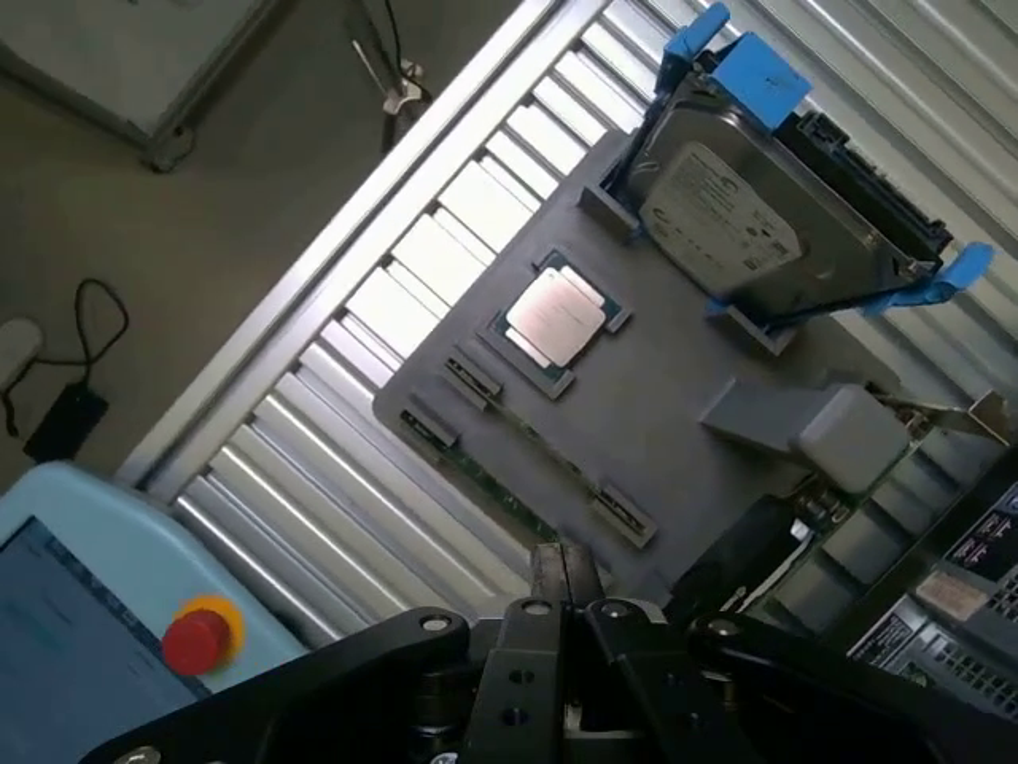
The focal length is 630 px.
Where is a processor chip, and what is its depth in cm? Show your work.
Pixel: (557, 317)
Opposite edges: (525, 353), (585, 283)
Span in the image = √((585 - 525)² + (353 - 283)²) = 92 px
Physical span ≈ 4.9 cm
Distance from the camera = focal length · physical span / span in the image = 630 · 4.9 / 92 = 33.6 cm
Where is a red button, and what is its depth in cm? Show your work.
Pixel: (196, 640)
Opposite edges: (163, 643), (229, 643)
Span in the image = 229 - 163 = 66 px
Physical span ≈ 3.1 cm
Distance from the camera = focal length · physical span / span in the image = 630 · 3.1 / 66 = 29.6 cm
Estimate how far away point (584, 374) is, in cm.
34.5
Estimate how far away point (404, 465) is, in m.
0.36
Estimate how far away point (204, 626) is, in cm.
30.4
